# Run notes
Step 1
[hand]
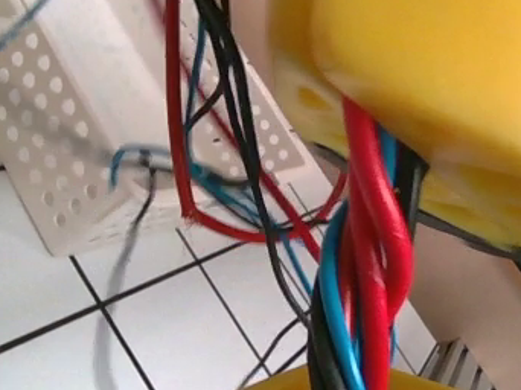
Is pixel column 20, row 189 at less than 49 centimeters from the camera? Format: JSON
{"value": true}

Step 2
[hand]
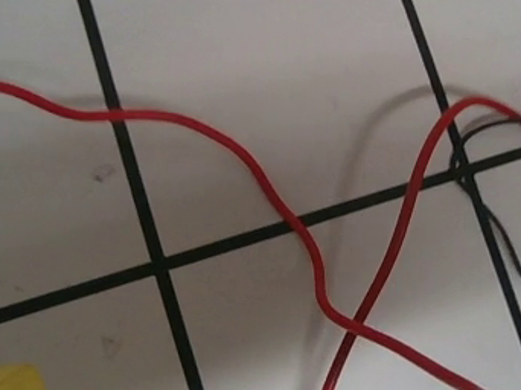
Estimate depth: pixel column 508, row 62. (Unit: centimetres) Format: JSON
{"value_cm": 19.6}

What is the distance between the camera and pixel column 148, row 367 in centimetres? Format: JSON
{"value_cm": 17.1}

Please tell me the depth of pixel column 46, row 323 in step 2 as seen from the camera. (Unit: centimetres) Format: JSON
{"value_cm": 17.0}

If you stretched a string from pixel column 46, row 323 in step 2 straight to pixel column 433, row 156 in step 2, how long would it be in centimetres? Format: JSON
{"value_cm": 12.3}

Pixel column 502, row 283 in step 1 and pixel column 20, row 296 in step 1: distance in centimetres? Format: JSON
{"value_cm": 55.6}

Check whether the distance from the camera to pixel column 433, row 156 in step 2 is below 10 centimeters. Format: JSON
{"value": false}

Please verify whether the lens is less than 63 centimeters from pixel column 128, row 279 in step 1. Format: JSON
{"value": true}

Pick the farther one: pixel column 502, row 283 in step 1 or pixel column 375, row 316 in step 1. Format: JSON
{"value": "pixel column 502, row 283 in step 1"}

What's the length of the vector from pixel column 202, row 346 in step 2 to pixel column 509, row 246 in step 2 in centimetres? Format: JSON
{"value_cm": 10.0}

